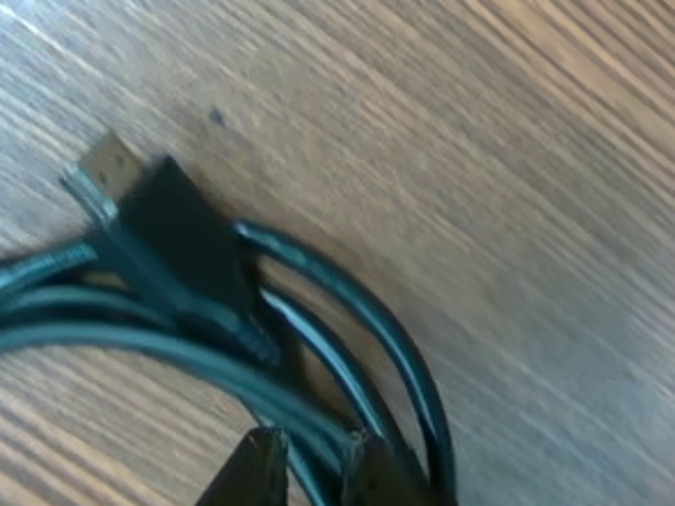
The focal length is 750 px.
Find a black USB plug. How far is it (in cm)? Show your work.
Location: (163, 236)
Edges: (87, 153), (273, 365)
Span in the image = sqrt((273 - 87)**2 + (365 - 153)**2) = 282 px
Physical span ~ 5.7 cm
Depth = focal length * physical span / span in the image = 750 * 5.7 / 282 = 15.2 cm
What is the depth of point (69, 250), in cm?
14.5
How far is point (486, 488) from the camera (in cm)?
16.6
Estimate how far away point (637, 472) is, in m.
0.169
